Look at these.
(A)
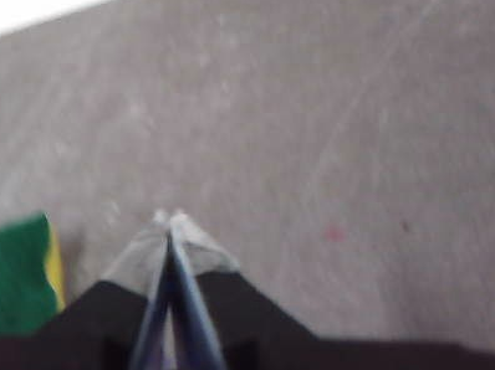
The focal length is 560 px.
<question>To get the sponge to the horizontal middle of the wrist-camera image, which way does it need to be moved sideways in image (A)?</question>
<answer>right</answer>
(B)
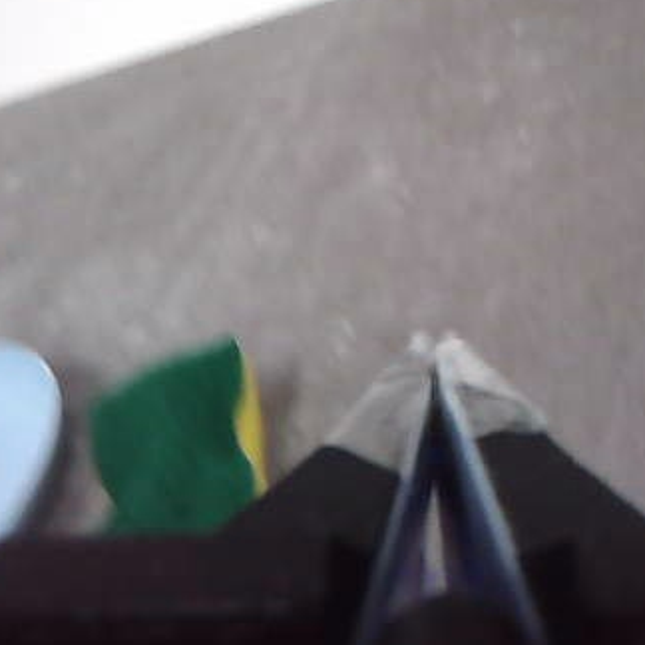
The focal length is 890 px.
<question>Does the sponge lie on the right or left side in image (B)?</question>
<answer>left</answer>
